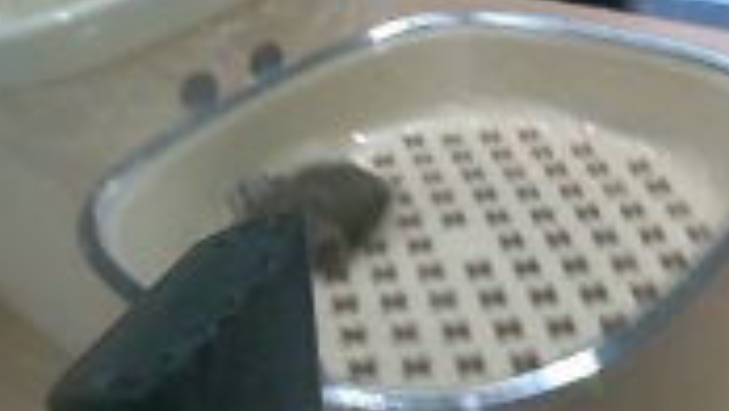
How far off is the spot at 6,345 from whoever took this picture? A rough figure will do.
40 centimetres
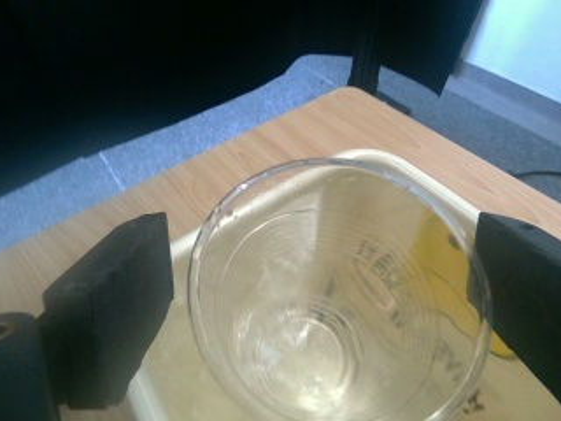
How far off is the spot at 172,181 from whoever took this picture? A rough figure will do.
40 centimetres
